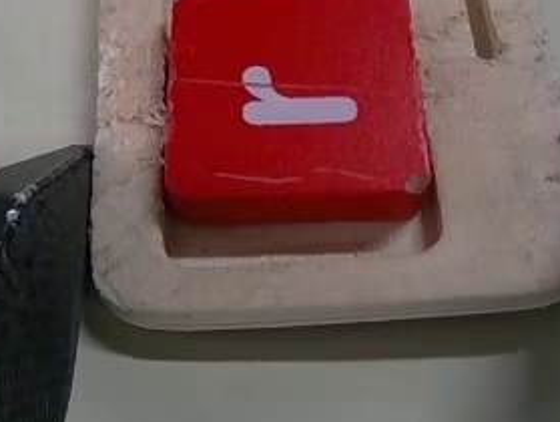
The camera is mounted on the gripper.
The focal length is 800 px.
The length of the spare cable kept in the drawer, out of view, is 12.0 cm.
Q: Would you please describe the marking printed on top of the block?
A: It is a pale, rounded mark that looks like the number 1 turned on its side.
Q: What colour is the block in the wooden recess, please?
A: The block is red.
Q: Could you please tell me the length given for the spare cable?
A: 12.0 cm
Q: Let me know the depth of the wooden tray seen at (528, 113). Round it.
A: Approx. 10 cm
Q: depth from camera for pixel (229, 348)
Round it.
A: Approx. 9 cm
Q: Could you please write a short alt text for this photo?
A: A close-up of a block sitting in the recess of a pale wooden tray, with a dark object at the left edge.
Q: how about pixel (255, 127), is it farther than 4 cm from the camera
Reply YES or NO.
A: YES
